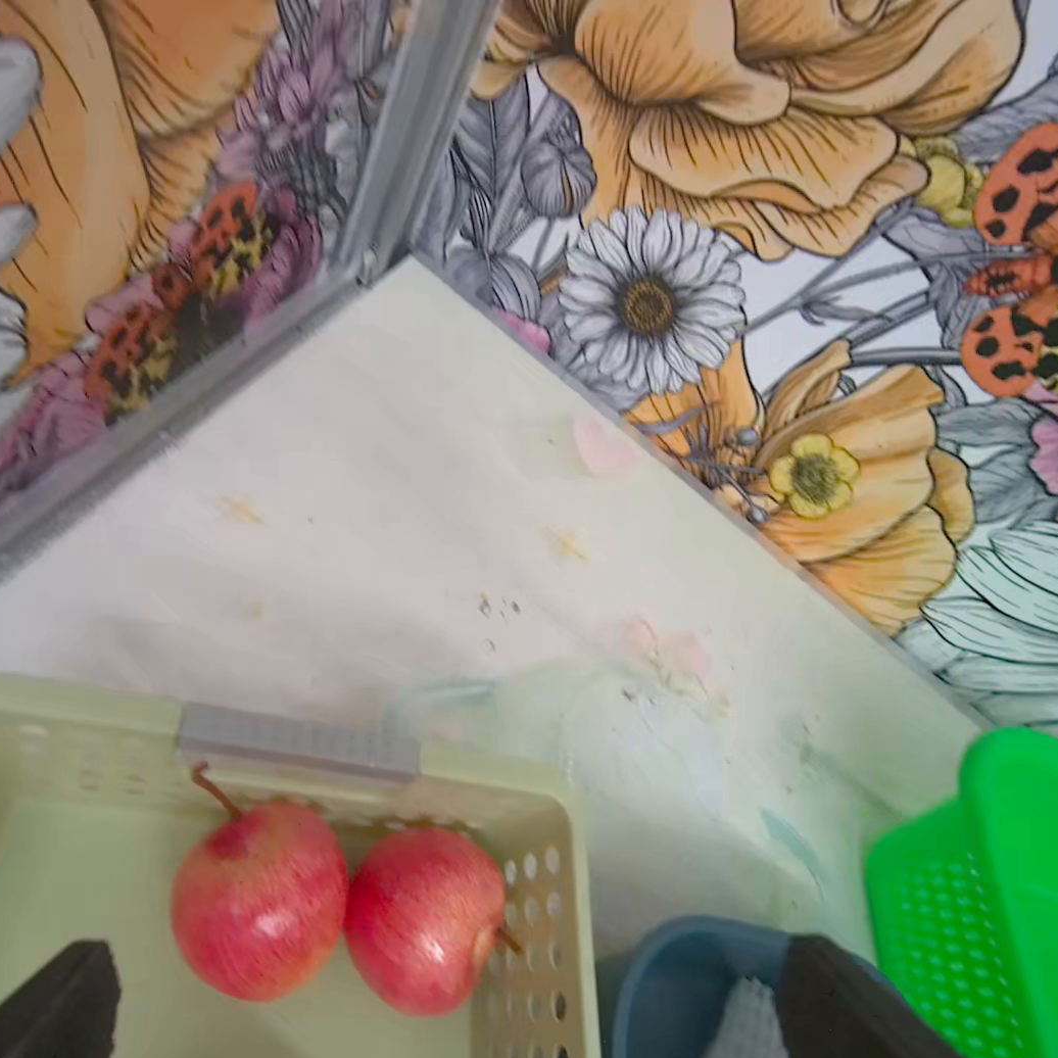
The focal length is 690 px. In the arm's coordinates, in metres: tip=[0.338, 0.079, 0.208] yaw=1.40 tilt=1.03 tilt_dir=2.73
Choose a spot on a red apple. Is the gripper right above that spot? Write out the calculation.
Red apple: at (262, 882)
Spot straight below the gripper: (272, 998)
Error right in the picture ≈ -0.011 m
Error up in the picture ≈ 0.032 m
Picture right, in the arm's axes = (cos(yaw), sin(yaw)) = (cos(1.40), sin(1.40)) = (0.170, 0.985)
Picture up, in the arm's axes = (-sin(yaw), cos(yaw)) = (-0.985, 0.170)
Move = error right * picture right + error up * picture up = -0.011 * (0.170, 0.985) + 0.032 * (-0.985, 0.170) = (-0.033, -0.005) m
Goal = tip + move = (0.338, 0.079) + (-0.033, -0.005) = (0.305, 0.074) m
Length of the move = sqrt((-0.033)^2 + (-0.005)^2) = 0.033 m
Lined up (within 0.02 m)? 0.033 >= 0.02, so no
